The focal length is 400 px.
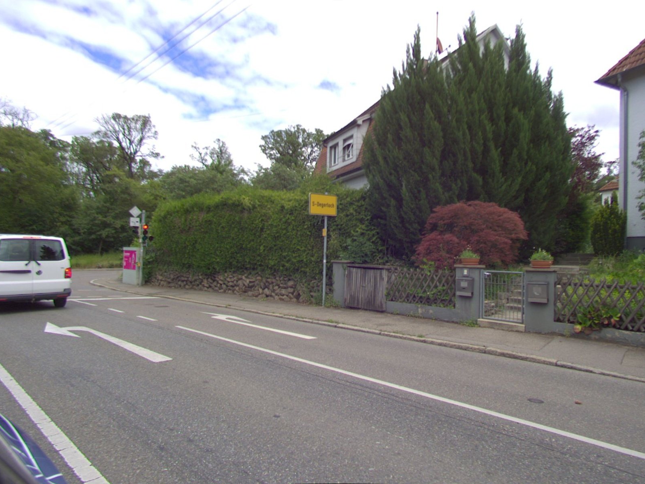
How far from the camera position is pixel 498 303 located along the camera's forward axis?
9.60 meters

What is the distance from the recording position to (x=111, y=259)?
42.6m

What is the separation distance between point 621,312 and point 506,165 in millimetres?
6442

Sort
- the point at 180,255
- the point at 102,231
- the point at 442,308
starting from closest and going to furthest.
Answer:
the point at 442,308 → the point at 180,255 → the point at 102,231

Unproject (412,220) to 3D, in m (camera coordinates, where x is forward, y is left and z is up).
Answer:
(11.03, -2.50, 0.59)

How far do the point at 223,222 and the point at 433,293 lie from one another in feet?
28.8

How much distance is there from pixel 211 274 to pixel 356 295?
25.5 ft

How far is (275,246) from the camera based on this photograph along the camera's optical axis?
13.5m

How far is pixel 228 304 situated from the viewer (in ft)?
41.8

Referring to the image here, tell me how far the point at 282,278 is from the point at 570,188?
9.86 m

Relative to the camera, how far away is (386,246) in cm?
1208

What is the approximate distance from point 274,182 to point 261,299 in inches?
355

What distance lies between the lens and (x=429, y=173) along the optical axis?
10.8 meters

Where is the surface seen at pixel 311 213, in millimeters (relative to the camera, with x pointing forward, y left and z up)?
(11684, 308, 815)

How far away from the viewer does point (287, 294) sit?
13388mm

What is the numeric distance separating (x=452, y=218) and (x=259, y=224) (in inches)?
257

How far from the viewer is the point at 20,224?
4135 cm

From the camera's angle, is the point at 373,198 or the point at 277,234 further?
the point at 277,234

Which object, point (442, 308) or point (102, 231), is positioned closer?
point (442, 308)

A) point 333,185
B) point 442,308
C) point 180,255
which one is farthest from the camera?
point 180,255

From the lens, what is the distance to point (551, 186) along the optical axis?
40.4 feet

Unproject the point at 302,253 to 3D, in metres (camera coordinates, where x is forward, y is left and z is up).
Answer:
(12.61, 0.60, -0.35)
